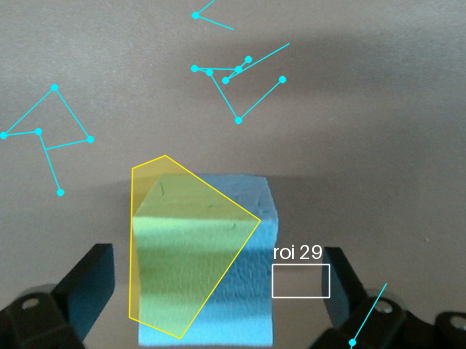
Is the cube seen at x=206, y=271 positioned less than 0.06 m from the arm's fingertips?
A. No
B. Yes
B
